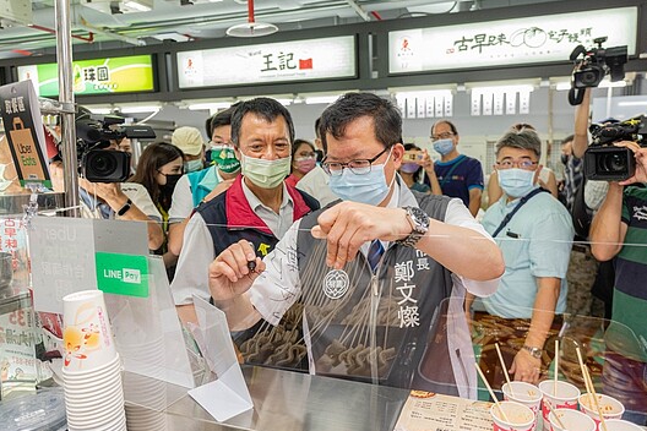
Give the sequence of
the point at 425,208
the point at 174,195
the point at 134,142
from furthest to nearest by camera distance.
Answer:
the point at 134,142 → the point at 174,195 → the point at 425,208

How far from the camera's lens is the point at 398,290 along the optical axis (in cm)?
126

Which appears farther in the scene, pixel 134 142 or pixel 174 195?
pixel 134 142

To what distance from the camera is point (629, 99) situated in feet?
21.8

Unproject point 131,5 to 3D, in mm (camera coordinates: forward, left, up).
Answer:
(3593, 1459, 1598)

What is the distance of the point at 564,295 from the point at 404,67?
2.79 m

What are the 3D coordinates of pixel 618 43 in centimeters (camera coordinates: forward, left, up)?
(346, -208, 122)

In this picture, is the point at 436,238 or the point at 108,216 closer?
the point at 436,238

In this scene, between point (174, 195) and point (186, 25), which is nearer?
point (174, 195)

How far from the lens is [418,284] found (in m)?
1.29

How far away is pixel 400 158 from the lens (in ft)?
5.63

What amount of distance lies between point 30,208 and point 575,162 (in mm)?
3482

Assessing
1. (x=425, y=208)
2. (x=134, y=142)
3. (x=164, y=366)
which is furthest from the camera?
(x=134, y=142)

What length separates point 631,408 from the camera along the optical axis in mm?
966

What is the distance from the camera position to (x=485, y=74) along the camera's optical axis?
148 inches

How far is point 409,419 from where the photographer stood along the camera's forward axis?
3.22 ft

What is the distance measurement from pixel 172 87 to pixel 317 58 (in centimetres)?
148

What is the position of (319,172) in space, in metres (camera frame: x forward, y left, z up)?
(3.71, 0.03, 0.34)

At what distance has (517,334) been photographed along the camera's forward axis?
47.7 inches

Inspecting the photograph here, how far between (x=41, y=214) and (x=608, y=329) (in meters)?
1.38

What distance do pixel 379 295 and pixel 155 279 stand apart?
541 mm

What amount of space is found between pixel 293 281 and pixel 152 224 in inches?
16.3

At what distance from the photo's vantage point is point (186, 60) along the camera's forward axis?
4505mm
